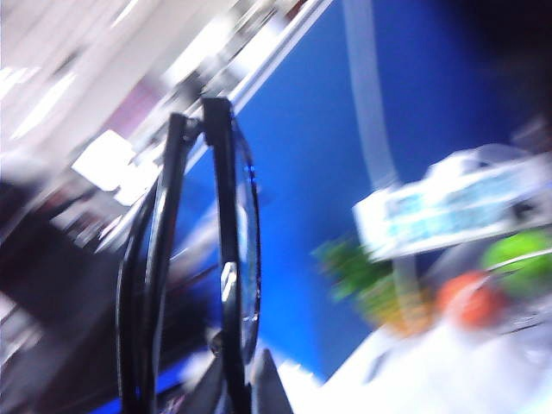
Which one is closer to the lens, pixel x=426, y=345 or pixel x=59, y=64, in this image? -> Pixel x=426, y=345.
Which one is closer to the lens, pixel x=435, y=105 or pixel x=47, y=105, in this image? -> Pixel x=435, y=105.
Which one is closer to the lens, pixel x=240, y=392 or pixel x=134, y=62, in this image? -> Pixel x=240, y=392.
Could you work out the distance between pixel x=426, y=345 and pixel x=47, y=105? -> 4.90 meters.
